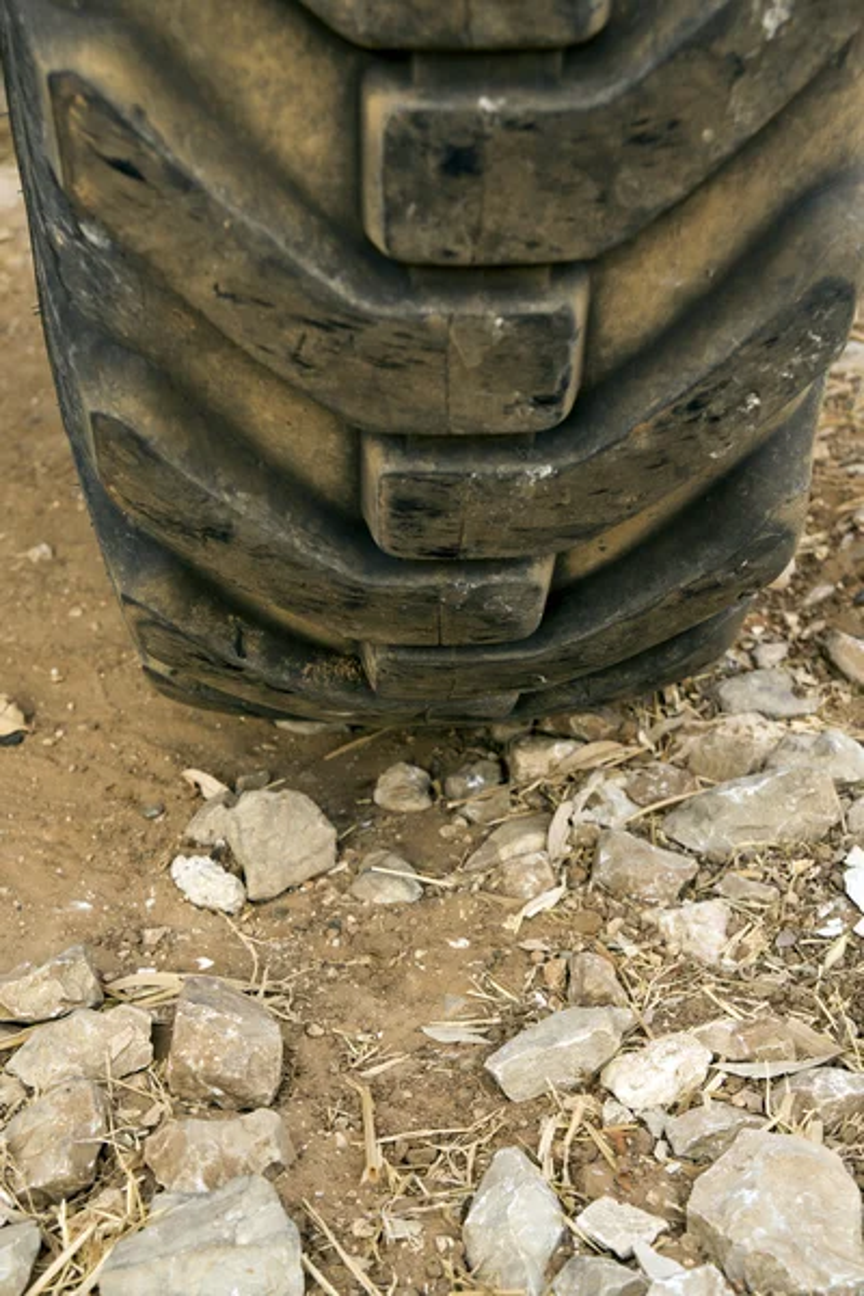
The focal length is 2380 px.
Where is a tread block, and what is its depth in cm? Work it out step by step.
Pixel: (327, 294)
Endpoints: (63, 165), (569, 407)
Span in the image = √((569 − 63)² + (407 − 165)²) = 561 px
Physical span ≈ 27.3 cm
Depth = focal length × physical span / span in the image = 2380 × 27.3 / 561 = 115.8 cm
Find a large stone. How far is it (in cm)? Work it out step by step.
Pixel: (757, 813)
Endpoints: (664, 830), (837, 798)
Span in the image = √((837 − 664)² + (830 − 798)²) = 176 px
Physical span ≈ 11.3 cm
Depth = focal length × physical span / span in the image = 2380 × 11.3 / 176 = 152.8 cm
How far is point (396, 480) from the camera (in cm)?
123.3
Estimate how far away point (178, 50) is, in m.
1.120
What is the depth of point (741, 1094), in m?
1.343
